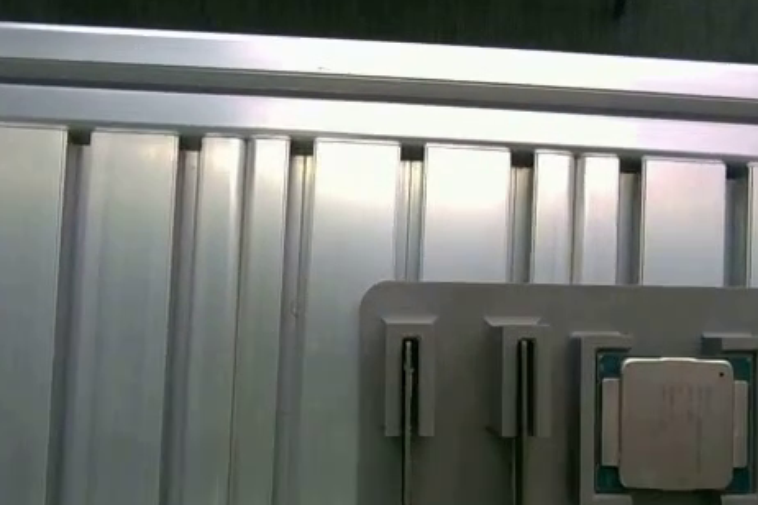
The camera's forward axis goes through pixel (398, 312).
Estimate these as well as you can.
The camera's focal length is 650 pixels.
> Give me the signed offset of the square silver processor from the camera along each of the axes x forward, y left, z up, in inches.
(8.3, -3.6, -1.1)
